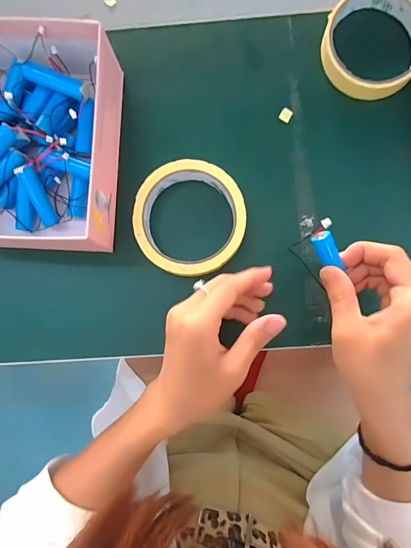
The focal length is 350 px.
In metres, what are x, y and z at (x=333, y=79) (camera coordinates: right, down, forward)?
(0.112, -0.165, 0.315)

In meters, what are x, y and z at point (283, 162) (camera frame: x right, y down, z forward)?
(0.071, -0.097, 0.320)

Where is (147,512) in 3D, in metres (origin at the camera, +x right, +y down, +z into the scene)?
(-0.039, 0.164, 0.229)

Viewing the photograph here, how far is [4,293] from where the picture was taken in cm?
54.1

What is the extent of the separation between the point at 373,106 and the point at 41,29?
0.275 metres

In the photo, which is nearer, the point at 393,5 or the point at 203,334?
the point at 203,334

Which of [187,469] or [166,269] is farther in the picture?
[187,469]

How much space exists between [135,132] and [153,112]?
2.4 centimetres

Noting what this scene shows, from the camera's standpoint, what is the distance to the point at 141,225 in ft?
1.000

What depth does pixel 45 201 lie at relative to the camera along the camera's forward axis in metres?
0.310

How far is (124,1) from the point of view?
344 millimetres

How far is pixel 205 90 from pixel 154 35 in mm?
70

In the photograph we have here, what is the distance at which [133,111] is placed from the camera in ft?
1.095

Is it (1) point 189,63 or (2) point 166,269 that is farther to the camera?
(1) point 189,63

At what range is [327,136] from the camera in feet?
1.043

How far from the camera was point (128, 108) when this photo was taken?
33.5 centimetres

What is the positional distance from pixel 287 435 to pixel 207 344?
27.4 cm

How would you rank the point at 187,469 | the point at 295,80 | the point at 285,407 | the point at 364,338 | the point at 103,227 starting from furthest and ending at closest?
the point at 285,407 → the point at 187,469 → the point at 295,80 → the point at 103,227 → the point at 364,338

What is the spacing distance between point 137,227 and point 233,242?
0.081 metres

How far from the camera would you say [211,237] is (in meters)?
0.327

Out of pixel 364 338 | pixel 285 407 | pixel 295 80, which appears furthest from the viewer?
pixel 285 407

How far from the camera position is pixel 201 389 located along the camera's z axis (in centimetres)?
23.5

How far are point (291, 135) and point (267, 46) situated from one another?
81mm
